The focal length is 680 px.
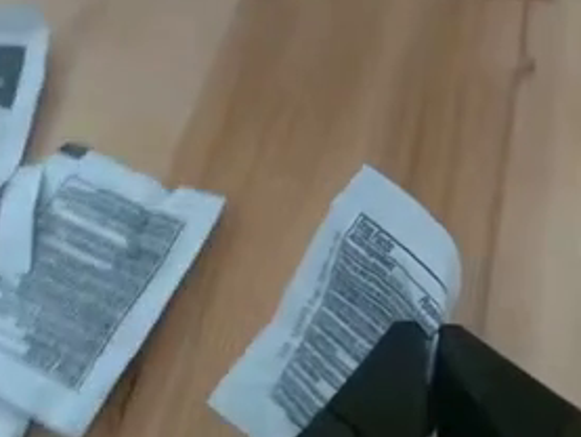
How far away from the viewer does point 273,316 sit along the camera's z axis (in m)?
0.141

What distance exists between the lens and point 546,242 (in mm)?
143

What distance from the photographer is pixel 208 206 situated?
0.507 feet

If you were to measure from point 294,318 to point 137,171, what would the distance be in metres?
0.054

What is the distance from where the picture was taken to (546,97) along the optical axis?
162 millimetres

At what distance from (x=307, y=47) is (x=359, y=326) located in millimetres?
82

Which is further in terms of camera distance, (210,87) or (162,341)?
(210,87)

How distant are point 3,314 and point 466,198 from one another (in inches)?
3.95

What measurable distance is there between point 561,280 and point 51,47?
0.140m

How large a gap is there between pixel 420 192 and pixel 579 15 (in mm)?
70

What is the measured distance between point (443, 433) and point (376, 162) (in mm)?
79

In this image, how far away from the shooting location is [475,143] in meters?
0.157

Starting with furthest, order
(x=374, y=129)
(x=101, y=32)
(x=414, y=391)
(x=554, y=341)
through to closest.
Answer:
(x=101, y=32) → (x=374, y=129) → (x=554, y=341) → (x=414, y=391)

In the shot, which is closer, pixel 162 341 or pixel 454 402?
pixel 454 402

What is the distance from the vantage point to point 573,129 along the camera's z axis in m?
0.156

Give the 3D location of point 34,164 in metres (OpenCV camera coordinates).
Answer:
(-0.058, -0.012, 0.164)

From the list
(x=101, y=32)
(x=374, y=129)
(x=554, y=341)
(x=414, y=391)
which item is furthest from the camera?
(x=101, y=32)

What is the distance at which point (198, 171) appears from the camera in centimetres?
16.1

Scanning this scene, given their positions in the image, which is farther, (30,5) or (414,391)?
(30,5)

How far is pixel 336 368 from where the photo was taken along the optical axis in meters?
0.128

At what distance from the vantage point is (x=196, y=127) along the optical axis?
168 mm

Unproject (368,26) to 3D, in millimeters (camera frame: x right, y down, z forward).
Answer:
(21, -51, 179)

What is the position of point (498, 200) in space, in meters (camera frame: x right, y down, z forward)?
(0.047, -0.004, 0.149)
